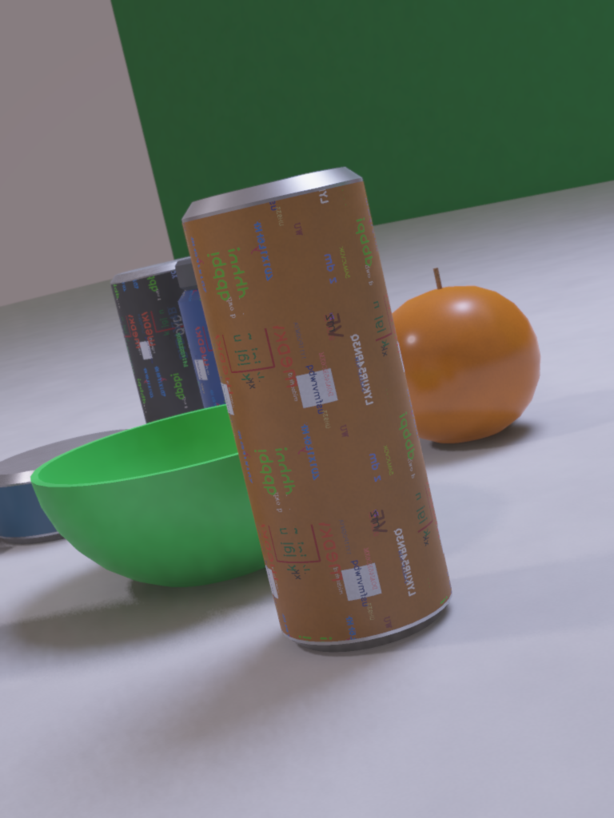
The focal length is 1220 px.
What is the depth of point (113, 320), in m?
2.235
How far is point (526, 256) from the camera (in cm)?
155.1
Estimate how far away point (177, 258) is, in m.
5.561
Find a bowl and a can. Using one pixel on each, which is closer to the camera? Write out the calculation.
Bowl: pixel (160, 509), depth ≈ 41.0 cm
Can: pixel (320, 409), depth ≈ 33.4 cm
Depths: 33.4 < 41.0
Closer to the camera: can
